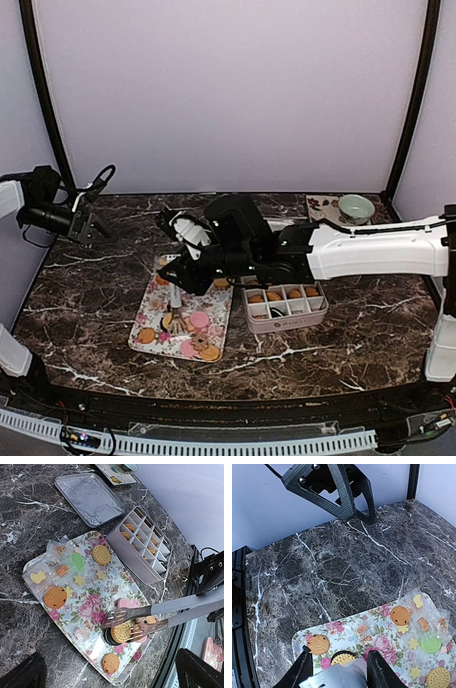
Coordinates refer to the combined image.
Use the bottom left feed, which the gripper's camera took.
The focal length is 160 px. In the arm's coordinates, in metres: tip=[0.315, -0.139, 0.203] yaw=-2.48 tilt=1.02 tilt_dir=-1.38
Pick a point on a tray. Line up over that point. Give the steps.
Tray: pixel (85, 604)
Where the gripper would land: (43, 650)
Error right in the image ≈ 0.072 m
Error up in the image ≈ 0.092 m
Image right, in the arm's axes = (cos(yaw), sin(yaw)) = (cos(-2.48), sin(-2.48)) = (-0.789, -0.614)
Image up, in the arm's axes = (-sin(yaw), cos(yaw)) = (0.614, -0.789)
Move = error right * image right + error up * image up = 0.072 * (-0.789, -0.614) + 0.092 * (0.614, -0.789) = (0.000, -0.117) m
Target = tip + move = (0.315, -0.139) + (0.000, -0.117) = (0.315, -0.256) m
Distance to move = sqrt(0.000^2 + (-0.117)^2) = 0.117 m
Lined up already (within 0.02 m)? 0.117 >= 0.02, so no
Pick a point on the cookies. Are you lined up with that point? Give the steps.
Cookies: pixel (121, 632)
Where the gripper would land: (43, 650)
Error right in the image ≈ 0.143 m
Error up in the image ≈ 0.040 m
Image right, in the arm's axes = (cos(yaw), sin(yaw)) = (cos(-2.48), sin(-2.48)) = (-0.789, -0.614)
Image up, in the arm's axes = (-sin(yaw), cos(yaw)) = (0.614, -0.789)
Move = error right * image right + error up * image up = 0.143 * (-0.789, -0.614) + 0.040 * (0.614, -0.789) = (-0.088, -0.119) m
Target = tip + move = (0.315, -0.139) + (-0.088, -0.119) = (0.227, -0.258) m
Distance to move = sqrt((-0.088)^2 + (-0.119)^2) = 0.148 m
Lined up (within 0.02 m)? 0.148 >= 0.02, so no
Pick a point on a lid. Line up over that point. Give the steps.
Lid: pixel (88, 497)
Where the gripper would land: (43, 650)
Error right in the image ≈ 0.057 m
Error up in the image ≈ 0.397 m
Image right, in the arm's axes = (cos(yaw), sin(yaw)) = (cos(-2.48), sin(-2.48)) = (-0.789, -0.614)
Image up, in the arm's axes = (-sin(yaw), cos(yaw)) = (0.614, -0.789)
Move = error right * image right + error up * image up = 0.057 * (-0.789, -0.614) + 0.397 * (0.614, -0.789) = (0.199, -0.348) m
Target = tip + move = (0.315, -0.139) + (0.199, -0.348) = (0.514, -0.487) m
Distance to move = sqrt(0.199^2 + (-0.348)^2) = 0.401 m
Lined up already (within 0.02 m)? 0.401 >= 0.02, so no
